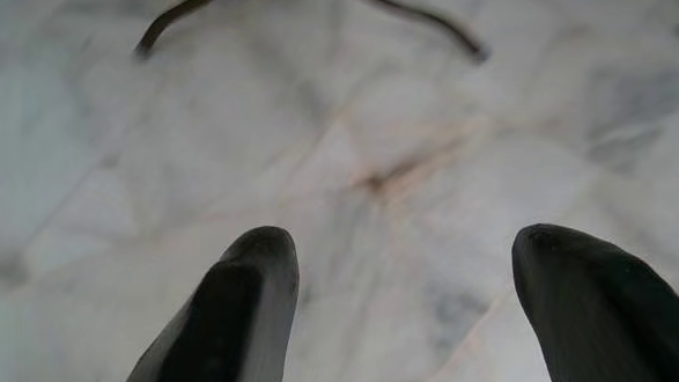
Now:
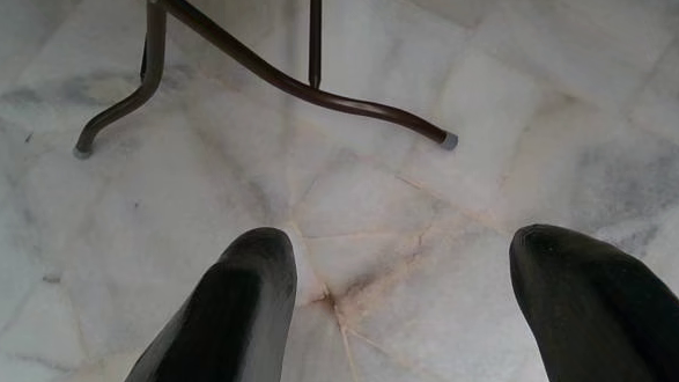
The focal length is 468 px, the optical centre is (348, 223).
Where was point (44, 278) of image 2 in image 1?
[101, 163]
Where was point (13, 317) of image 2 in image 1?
[70, 196]
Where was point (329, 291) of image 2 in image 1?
[374, 174]
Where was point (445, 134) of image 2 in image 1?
[479, 48]
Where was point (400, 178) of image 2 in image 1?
[438, 85]
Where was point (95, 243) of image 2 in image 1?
[152, 134]
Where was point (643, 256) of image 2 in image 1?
[648, 153]
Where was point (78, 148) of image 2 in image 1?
[137, 50]
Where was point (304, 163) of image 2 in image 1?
[351, 71]
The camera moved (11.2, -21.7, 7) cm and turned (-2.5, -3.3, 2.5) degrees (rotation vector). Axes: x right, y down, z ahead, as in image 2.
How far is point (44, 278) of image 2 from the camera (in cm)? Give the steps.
Match in image 1: (101, 163)
Lens distortion: small
Without the rotation = (101, 163) rotated by (2.5, 3.3, -2.5) degrees = (130, 154)
Disparity in y = 154 − 278 = -124 px
Pixels from centre = 154 − 223 = -69 px
Depth = (focal length × move down − pixels from centre × move ahead) / disparity = (468 × (-21.7) − (-69) × 7) / (-124) = (-10155.6 − (-483)) / (-124) = -9672.6 / (-124) = 78.0 cm
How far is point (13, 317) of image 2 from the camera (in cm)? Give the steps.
Match in image 1: (70, 196)
Lens distortion: small
Without the rotation = (70, 196) rotated by (2.5, 3.3, -2.5) degrees = (103, 188)
Disparity in y = 188 − 317 = -129 px
Pixels from centre = 188 − 223 = -35 px
Depth = (focal length × move down − pixels from centre × move ahead) / disparity = (468 × (-21.7) − (-35) × 7) / (-129) = (-10155.6 − (-245)) / (-129) = -9910.6 / (-129) = 76.8 cm
